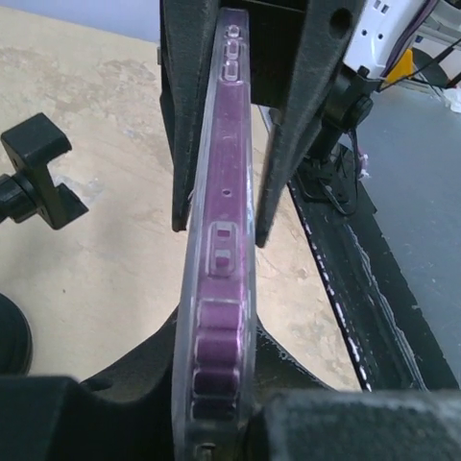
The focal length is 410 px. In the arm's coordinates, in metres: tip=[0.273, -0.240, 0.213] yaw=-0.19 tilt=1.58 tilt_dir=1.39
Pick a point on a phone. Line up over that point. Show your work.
Phone: pixel (215, 250)
Where the gripper would land: (140, 455)
Error right in the image ≈ -0.020 m, ignoring height (the point only appears right of the landing spot because of the viewpoint)
Error up in the image ≈ -0.043 m, ignoring height (the point only appears above the landing spot because of the viewpoint)
Image right, in the arm's axes = (cos(yaw), sin(yaw)) = (cos(-0.19), sin(-0.19)) = (0.982, -0.189)
Image up, in the arm's axes = (-sin(yaw), cos(yaw)) = (0.189, 0.982)
Move = error right × image right + error up × image up = -0.020 × (0.982, -0.189) + (-0.043) × (0.189, 0.982) = (-0.028, -0.038) m
Target = tip + move = (0.273, -0.240) + (-0.028, -0.038) = (0.245, -0.278) m
Distance to move = √((-0.028)² + (-0.038)²) = 0.047 m
Lined up to begin with (within 0.02 m)? 0.047 ≥ 0.02, so no
